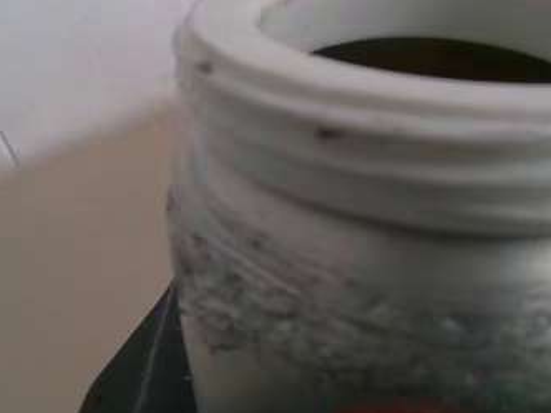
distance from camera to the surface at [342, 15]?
6.3 cm
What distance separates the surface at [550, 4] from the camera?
6.4 cm
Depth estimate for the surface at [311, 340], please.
5.9 cm
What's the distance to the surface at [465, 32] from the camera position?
6.5 cm
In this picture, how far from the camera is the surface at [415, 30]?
6.4 cm
